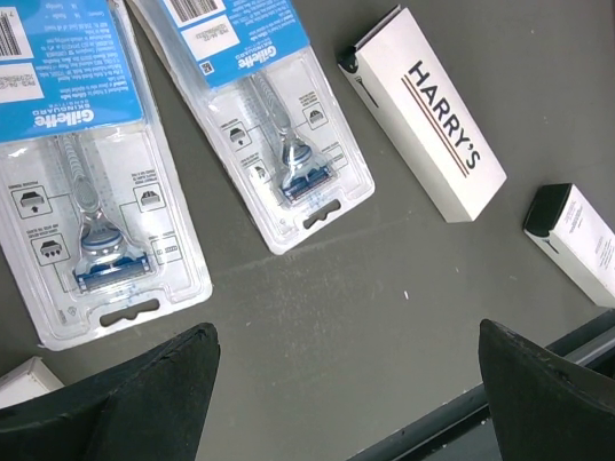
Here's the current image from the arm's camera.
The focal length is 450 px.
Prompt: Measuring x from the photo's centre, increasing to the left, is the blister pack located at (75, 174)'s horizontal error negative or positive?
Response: positive

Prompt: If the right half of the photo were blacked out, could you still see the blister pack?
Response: yes

